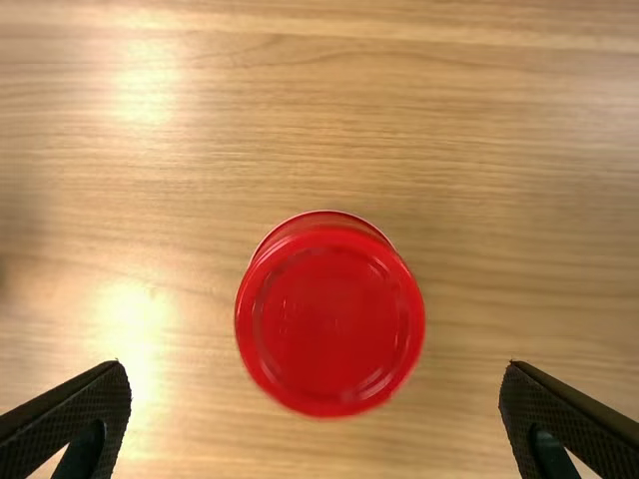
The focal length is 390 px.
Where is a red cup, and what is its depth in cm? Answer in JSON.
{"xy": [331, 316], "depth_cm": 12.5}
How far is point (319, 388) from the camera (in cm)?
12.6
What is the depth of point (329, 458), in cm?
23.5
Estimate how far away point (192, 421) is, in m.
0.237
